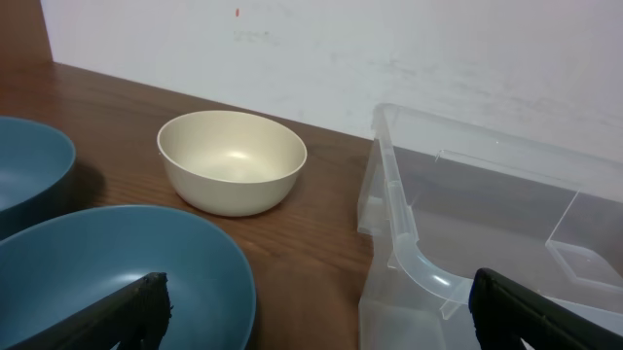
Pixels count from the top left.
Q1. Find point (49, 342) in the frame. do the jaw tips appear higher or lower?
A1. Higher.

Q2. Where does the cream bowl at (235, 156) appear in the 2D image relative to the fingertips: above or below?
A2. Above.

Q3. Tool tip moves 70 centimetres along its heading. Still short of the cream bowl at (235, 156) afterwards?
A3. No.

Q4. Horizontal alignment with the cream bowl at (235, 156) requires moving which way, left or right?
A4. Left.

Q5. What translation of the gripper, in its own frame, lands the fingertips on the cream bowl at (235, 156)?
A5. Left: 10.9 centimetres, down: 9.6 centimetres and forward: 33.5 centimetres.

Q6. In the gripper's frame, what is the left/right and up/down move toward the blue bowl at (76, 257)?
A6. Left: 18.2 centimetres and down: 9.0 centimetres.

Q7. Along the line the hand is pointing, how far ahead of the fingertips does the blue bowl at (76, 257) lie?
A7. 11.8 centimetres.

